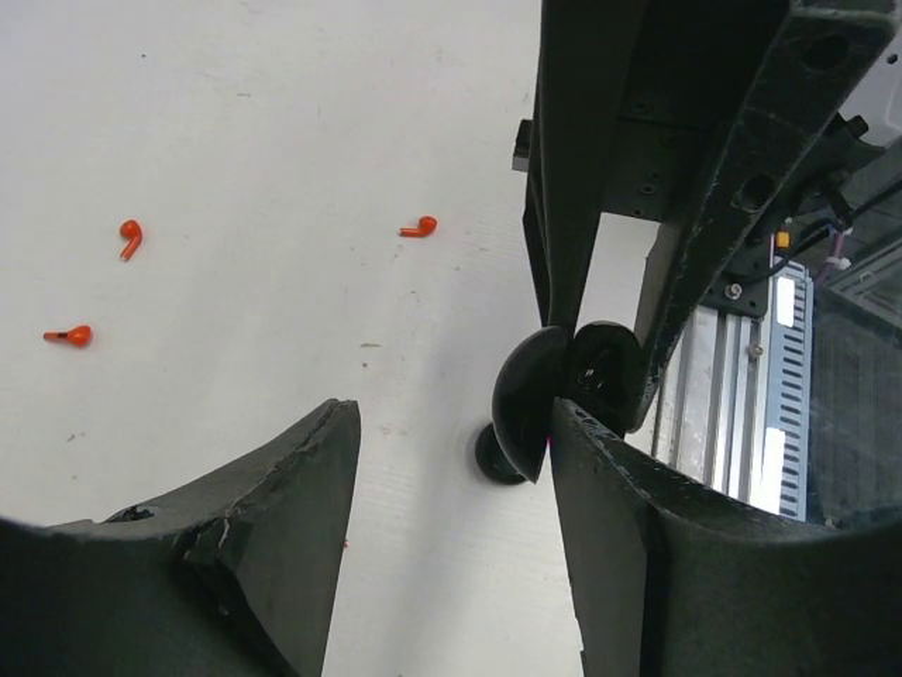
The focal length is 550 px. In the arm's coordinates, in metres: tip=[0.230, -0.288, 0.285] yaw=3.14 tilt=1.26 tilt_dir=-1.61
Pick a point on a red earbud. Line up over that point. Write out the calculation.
Red earbud: at (130, 229)
Going straight down, the gripper lands at: (413, 506)
Offset right in the image ≈ -0.229 m
Offset up in the image ≈ 0.204 m
Image right, in the arm's axes = (cos(yaw), sin(yaw)) = (cos(3.14), sin(3.14)) = (-1.000, 0.002)
Image up, in the arm's axes = (-sin(yaw), cos(yaw)) = (-0.002, -1.000)
Move = offset right × image right + offset up × image up = -0.229 × (-1.000, 0.002) + 0.204 × (-0.002, -1.000) = (0.229, -0.204) m
Goal = tip + move = (0.230, -0.288) + (0.229, -0.204) = (0.459, -0.492) m
Length of the move = √(0.229² + (-0.204)²) = 0.307 m
Lined up to begin with (within 0.02 m)? 0.307 ≥ 0.02, so no
